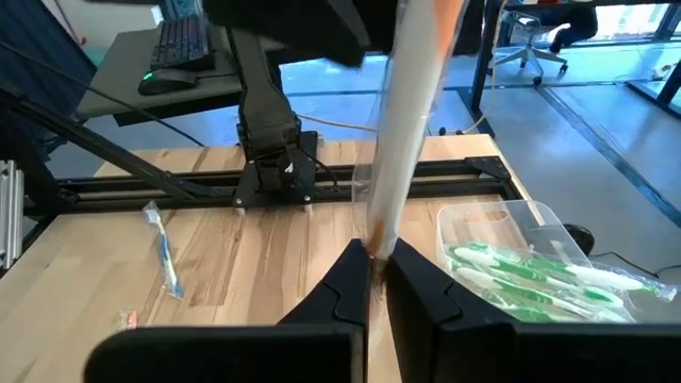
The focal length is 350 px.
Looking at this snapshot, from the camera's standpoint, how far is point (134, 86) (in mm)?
782

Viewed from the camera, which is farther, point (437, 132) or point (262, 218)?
point (437, 132)

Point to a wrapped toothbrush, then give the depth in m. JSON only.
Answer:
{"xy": [410, 117], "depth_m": 0.068}

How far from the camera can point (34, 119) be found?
1.478 feet

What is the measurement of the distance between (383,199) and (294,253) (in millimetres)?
418

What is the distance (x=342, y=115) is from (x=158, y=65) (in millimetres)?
1941

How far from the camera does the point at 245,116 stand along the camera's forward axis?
465mm

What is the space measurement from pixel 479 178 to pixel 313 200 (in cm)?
27.6

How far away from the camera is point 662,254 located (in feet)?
4.95

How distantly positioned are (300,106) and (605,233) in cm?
221.5

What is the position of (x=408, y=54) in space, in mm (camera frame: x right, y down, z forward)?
(11, -24, 61)

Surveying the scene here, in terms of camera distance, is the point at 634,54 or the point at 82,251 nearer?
the point at 82,251

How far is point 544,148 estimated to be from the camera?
7.219ft

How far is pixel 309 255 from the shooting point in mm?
478

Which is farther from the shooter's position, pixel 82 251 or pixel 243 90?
pixel 82 251

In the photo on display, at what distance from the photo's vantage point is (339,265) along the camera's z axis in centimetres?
8.3

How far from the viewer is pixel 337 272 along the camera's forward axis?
0.257ft

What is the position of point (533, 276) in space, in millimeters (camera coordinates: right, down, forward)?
(199, 90, 364)
